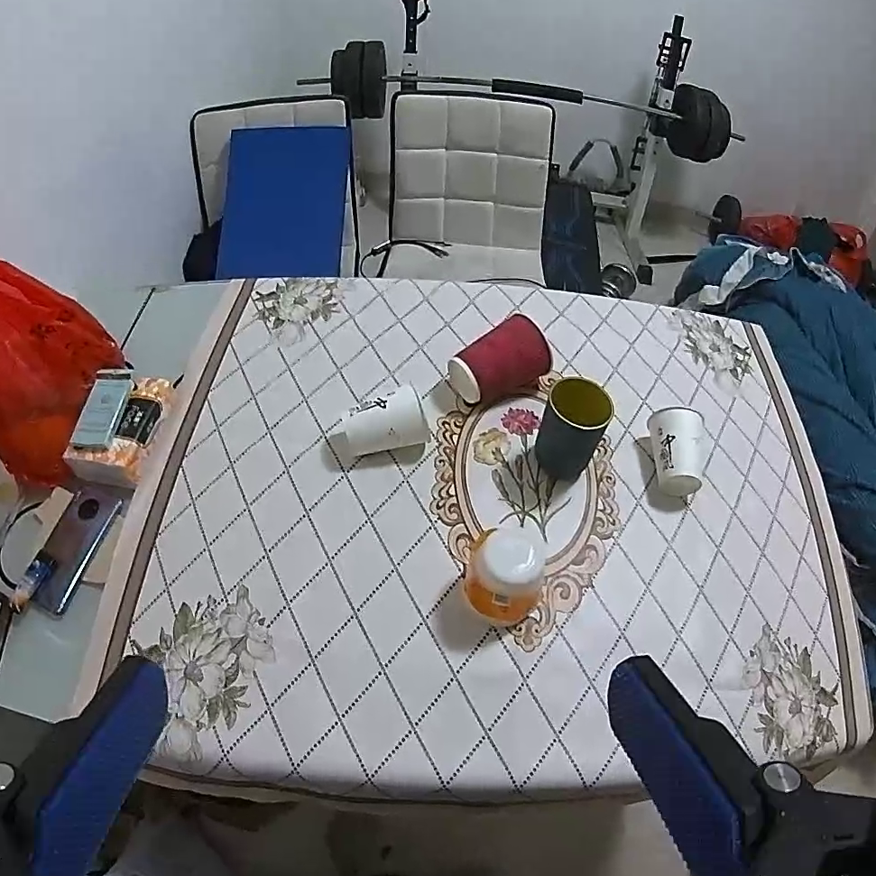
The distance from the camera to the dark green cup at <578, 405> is 578 mm.
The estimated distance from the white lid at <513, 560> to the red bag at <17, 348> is 617 mm.
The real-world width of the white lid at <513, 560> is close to 59 mm.
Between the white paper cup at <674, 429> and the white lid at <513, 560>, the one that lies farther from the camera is the white paper cup.
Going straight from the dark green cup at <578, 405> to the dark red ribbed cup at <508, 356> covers 114 mm.
